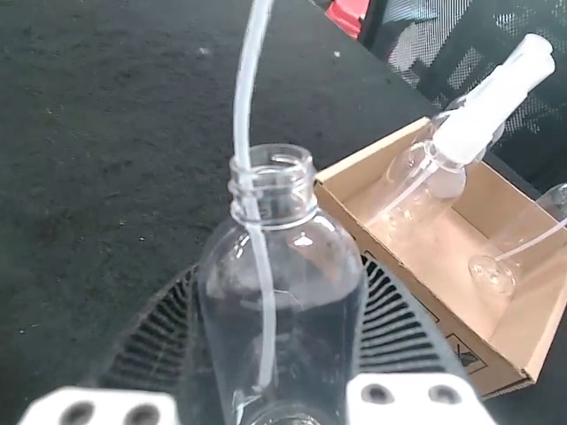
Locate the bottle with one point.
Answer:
(283,292)

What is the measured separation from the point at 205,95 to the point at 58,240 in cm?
18.1

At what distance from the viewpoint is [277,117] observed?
0.364 m

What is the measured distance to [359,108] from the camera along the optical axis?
1.381 ft

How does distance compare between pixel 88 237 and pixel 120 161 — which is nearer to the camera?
pixel 88 237

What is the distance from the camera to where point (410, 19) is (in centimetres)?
64.2

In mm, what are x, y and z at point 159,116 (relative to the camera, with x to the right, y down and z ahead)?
(-93, -72, 315)

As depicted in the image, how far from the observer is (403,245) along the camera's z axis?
0.308 meters

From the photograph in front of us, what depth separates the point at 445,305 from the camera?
0.218m

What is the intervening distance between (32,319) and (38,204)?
0.071 m

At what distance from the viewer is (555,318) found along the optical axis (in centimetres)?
23.5

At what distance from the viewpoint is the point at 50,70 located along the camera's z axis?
307mm

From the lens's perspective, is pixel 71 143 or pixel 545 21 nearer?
pixel 71 143

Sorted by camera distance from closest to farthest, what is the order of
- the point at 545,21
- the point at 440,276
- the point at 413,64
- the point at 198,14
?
the point at 440,276 → the point at 198,14 → the point at 545,21 → the point at 413,64

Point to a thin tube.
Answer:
(242, 123)

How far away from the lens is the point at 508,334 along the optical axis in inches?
10.19

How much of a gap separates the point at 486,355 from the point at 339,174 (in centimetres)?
13.1

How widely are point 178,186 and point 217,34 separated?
0.728ft

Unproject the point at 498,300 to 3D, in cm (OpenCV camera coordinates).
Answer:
(16.6, 7.0, 30.6)
